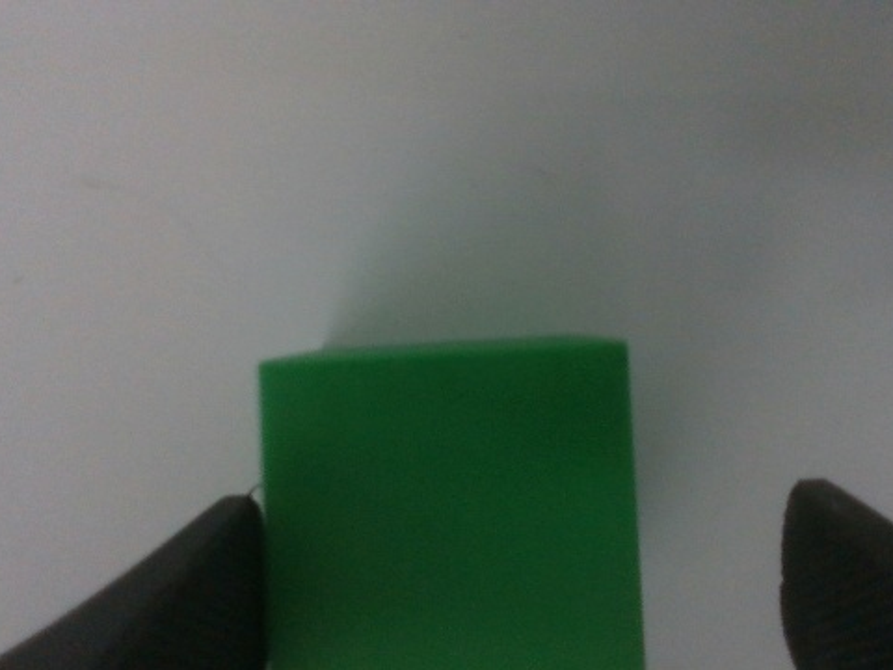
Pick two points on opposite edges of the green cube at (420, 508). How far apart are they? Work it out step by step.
Real size ≈ 5.0 cm
Edge pixels: (266, 514), (633, 502)
Apparent size = √((633 - 266)² + (514 - 502)²) = 367 px
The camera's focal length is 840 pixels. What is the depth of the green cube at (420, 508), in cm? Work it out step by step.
Depth = focal length · real size / apparent size = 840 · 5.0 / 367 = 11.4 cm
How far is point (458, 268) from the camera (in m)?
0.18
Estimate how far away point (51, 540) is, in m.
0.17
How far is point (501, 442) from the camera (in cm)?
11.5
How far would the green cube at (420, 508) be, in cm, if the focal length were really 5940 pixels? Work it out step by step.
Depth = focal length · real size / apparent size = 5940 · 5.0 / 367 = 80.9 cm
